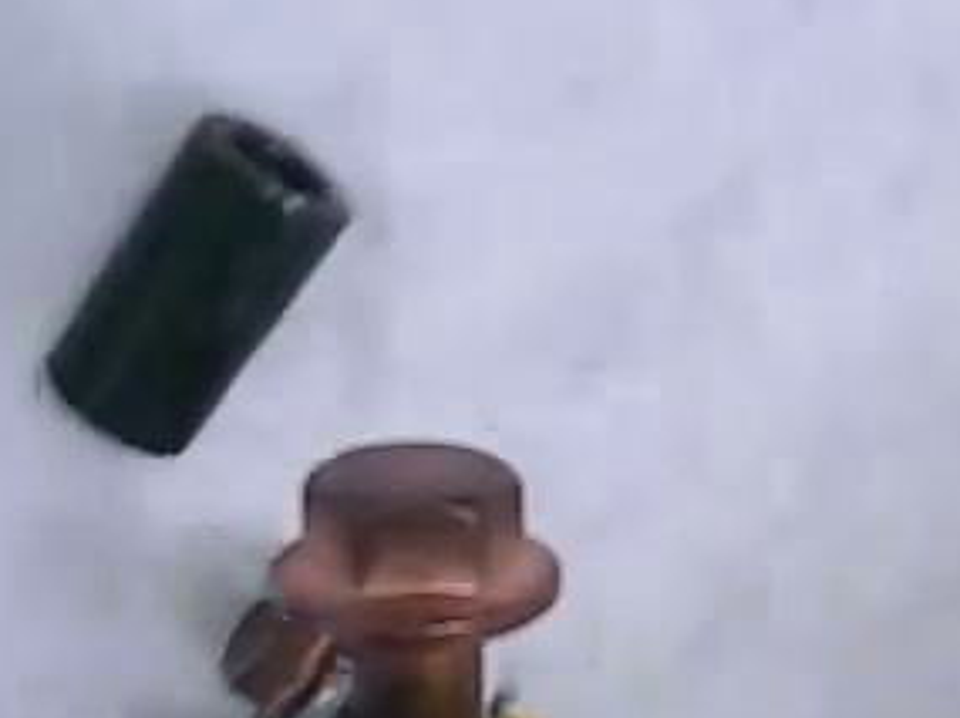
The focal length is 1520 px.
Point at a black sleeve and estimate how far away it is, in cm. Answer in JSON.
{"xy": [200, 278], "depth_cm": 15.4}
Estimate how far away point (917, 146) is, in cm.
16.2
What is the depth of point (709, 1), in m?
0.16
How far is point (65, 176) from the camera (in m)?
0.17
